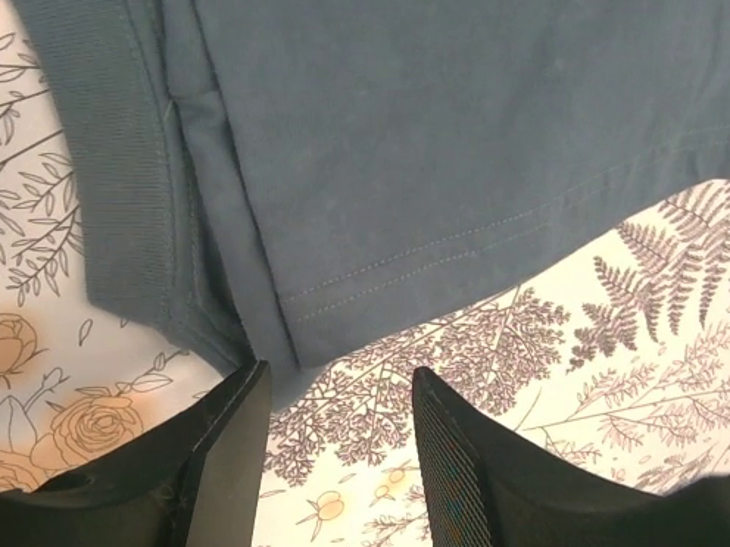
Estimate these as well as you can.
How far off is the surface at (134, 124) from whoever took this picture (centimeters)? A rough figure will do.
It's roughly 15 centimeters from the lens.
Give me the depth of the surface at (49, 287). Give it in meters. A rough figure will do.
It's roughly 0.16 meters from the lens.
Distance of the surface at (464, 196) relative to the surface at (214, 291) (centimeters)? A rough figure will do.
Just about 8 centimeters.
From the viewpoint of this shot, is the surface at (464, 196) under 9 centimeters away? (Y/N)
N.
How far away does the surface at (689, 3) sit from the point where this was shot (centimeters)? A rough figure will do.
19 centimeters from the camera.
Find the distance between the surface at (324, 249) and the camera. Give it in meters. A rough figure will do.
The surface at (324, 249) sits about 0.17 meters away.
